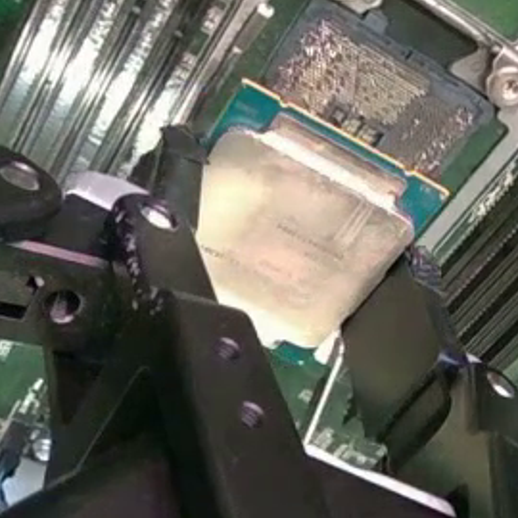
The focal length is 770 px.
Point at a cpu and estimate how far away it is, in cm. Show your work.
Pixel: (304, 221)
Endpoints: (202, 179), (379, 279)
Size in pixels = √((379 − 202)² + (279 − 179)²) = 203 px
Physical size ≈ 4.0 cm
Distance from the camera = focal length × physical size ÷ size in pixels = 770 × 4.0 ÷ 203 = 15.2 cm
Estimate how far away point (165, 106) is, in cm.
18.0
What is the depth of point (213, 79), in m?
0.176
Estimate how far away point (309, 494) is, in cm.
7.2
